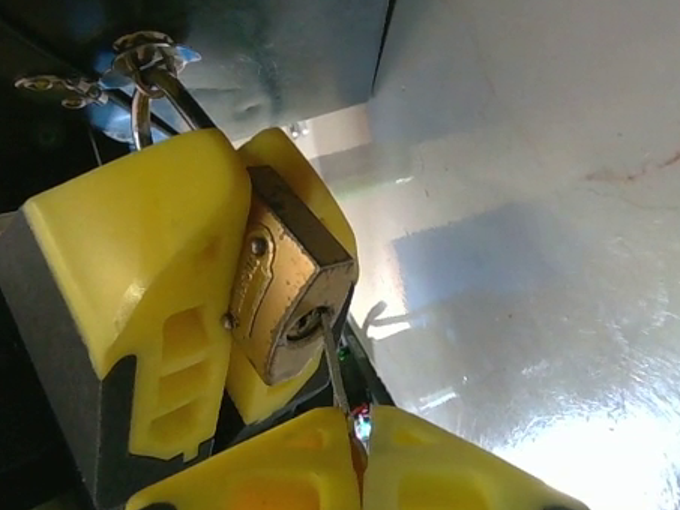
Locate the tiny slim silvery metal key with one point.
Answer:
(336, 380)

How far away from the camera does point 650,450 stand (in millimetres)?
115

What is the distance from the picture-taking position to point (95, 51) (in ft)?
0.382

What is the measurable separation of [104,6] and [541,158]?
8.9cm

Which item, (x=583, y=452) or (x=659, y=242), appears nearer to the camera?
(x=659, y=242)

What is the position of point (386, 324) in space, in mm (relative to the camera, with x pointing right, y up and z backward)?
(29, -42, -361)

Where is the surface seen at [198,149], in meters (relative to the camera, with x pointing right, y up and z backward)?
(-0.023, 0.017, -0.095)

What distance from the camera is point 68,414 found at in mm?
110

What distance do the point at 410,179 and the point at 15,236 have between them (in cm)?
14.4

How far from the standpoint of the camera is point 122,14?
10.8cm

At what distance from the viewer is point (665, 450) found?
0.109 metres

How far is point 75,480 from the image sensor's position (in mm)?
136

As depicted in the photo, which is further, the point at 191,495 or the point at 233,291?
the point at 233,291

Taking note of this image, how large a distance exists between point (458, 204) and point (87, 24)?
112 millimetres

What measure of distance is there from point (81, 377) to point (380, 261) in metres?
0.235

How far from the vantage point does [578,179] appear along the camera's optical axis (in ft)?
0.360

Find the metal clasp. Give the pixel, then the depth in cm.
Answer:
[62, 89], 12.7 cm

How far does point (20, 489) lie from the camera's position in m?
0.129

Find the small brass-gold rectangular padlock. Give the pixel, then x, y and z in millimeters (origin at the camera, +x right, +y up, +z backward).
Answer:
(276,290), at (-10, -6, -96)

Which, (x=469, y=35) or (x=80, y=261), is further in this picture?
(x=469, y=35)
